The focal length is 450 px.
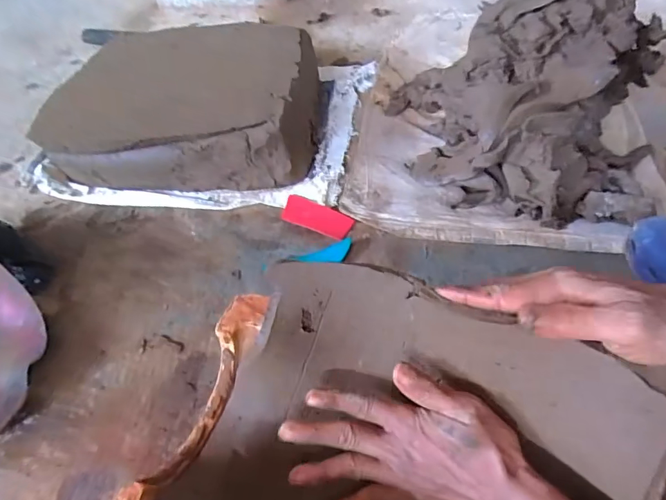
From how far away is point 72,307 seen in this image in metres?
0.575

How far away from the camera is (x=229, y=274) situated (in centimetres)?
60.4

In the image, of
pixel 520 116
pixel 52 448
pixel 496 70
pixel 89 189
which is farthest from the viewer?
pixel 89 189

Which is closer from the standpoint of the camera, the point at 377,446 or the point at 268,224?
the point at 377,446

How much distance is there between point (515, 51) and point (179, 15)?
0.935 m

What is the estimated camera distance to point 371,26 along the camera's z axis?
3.539 ft

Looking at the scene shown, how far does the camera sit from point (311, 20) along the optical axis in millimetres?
1097

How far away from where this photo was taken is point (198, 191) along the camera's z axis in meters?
0.708

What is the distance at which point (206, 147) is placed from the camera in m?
0.636

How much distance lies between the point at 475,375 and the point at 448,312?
6.3 cm

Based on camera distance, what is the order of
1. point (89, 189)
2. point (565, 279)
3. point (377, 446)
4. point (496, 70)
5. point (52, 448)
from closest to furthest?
point (565, 279), point (377, 446), point (52, 448), point (496, 70), point (89, 189)

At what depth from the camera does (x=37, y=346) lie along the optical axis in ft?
1.632

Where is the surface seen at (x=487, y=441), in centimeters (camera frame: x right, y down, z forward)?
(11.4, 14.1, 32.9)

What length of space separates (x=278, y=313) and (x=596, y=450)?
248 millimetres

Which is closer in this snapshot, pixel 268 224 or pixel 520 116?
pixel 520 116

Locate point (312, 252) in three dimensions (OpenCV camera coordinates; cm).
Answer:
(-2.9, 0.3, 61.8)

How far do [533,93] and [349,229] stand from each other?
11.83 inches

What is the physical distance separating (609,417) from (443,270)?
1.012 feet

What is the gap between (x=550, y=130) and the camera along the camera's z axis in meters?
0.562

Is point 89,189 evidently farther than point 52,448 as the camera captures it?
Yes

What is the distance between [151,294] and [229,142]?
23.3 cm

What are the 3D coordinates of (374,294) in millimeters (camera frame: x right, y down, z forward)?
(33, 36, 363)

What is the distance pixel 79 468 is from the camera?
45.5cm
